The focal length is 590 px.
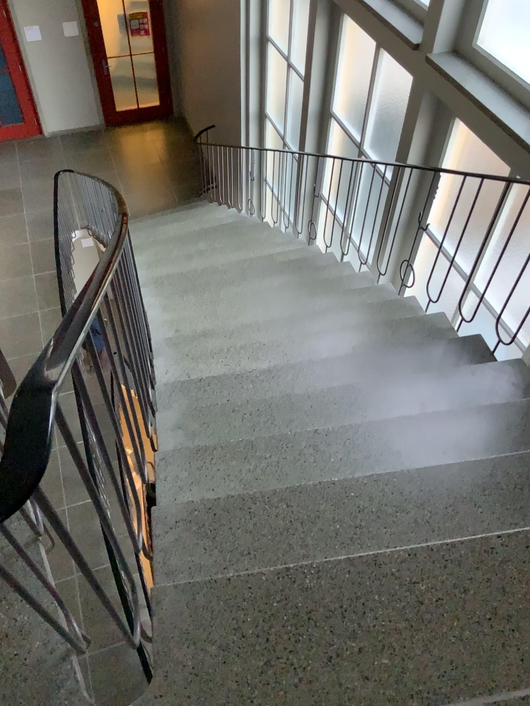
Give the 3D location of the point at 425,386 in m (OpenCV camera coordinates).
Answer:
(0.69, 0.17, 2.52)

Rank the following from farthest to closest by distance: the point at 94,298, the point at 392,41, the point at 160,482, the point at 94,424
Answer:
1. the point at 392,41
2. the point at 160,482
3. the point at 94,298
4. the point at 94,424

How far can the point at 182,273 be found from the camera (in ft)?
15.7

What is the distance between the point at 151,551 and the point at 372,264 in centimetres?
308

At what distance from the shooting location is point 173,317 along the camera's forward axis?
3.78 metres

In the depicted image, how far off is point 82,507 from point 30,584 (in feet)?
0.73

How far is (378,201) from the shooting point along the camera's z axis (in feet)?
14.1

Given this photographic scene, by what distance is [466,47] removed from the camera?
127 inches

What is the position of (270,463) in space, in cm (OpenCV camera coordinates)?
(2, 41, 203)

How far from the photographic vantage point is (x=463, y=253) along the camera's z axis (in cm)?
355

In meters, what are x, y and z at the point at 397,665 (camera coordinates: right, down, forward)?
(0.30, 0.72, 1.33)

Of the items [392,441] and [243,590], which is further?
[392,441]

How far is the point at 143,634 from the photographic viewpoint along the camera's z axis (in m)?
1.24

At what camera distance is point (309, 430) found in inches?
87.8

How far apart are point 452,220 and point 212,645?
125 inches

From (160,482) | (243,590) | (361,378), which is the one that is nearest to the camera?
(243,590)

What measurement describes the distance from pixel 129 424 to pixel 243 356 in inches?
59.0

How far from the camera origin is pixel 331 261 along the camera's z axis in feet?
15.4

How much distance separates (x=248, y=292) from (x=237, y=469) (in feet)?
7.43

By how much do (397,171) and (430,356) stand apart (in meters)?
1.59

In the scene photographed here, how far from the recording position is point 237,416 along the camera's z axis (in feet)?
7.86

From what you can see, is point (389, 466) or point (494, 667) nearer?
point (494, 667)

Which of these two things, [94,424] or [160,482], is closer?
[94,424]
